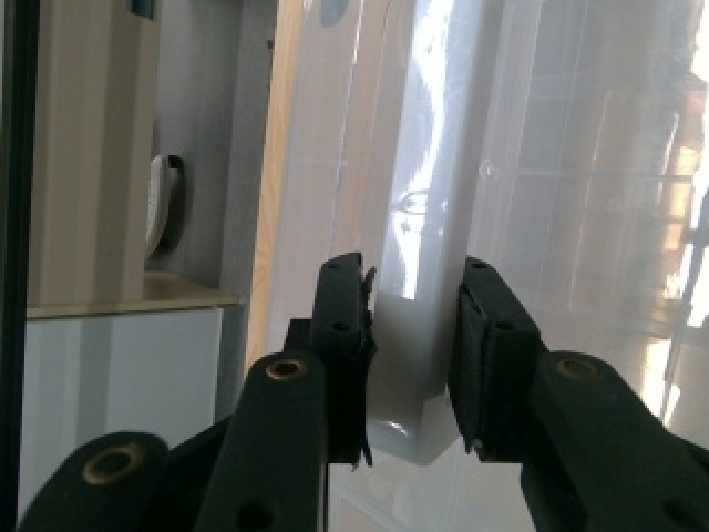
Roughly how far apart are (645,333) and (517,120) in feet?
0.48

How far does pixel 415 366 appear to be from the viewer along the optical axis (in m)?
0.10

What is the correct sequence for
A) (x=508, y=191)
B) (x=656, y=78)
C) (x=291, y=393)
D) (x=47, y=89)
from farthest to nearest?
(x=47, y=89), (x=508, y=191), (x=656, y=78), (x=291, y=393)

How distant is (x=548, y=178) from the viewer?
0.960 ft

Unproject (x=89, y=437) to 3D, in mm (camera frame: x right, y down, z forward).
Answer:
(-728, 473, 1312)

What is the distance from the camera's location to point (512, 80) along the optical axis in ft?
1.01

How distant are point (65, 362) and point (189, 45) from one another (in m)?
1.26

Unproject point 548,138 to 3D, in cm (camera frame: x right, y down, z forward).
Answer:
(11.8, -7.7, 29.2)

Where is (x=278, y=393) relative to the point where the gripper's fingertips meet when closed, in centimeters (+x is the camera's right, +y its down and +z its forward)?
(-2.0, 1.1, -4.4)

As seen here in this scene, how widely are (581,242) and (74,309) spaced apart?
4.327ft

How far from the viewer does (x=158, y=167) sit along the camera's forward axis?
1835mm

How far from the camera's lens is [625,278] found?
26.2cm

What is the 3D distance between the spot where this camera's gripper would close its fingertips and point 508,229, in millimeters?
218

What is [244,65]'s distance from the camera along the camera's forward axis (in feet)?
5.22

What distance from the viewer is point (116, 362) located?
4.378 ft

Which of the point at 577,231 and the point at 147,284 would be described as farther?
the point at 147,284

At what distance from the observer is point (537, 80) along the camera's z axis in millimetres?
297

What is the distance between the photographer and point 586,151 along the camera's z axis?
277 mm

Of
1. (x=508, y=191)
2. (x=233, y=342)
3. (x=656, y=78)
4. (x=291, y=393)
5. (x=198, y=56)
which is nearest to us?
(x=291, y=393)

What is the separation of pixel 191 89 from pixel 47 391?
46.43 inches

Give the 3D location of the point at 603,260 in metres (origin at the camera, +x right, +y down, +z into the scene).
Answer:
(0.140, -0.003, 0.270)

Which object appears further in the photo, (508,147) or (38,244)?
(38,244)

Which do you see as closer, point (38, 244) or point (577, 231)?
point (577, 231)

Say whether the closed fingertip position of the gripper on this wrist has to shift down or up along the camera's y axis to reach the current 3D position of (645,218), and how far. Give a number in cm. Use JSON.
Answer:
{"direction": "up", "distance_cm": 3.3}

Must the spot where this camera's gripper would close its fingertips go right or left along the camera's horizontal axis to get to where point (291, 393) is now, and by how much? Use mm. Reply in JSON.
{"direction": "left", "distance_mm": 18}

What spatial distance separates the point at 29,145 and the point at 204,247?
2.997ft
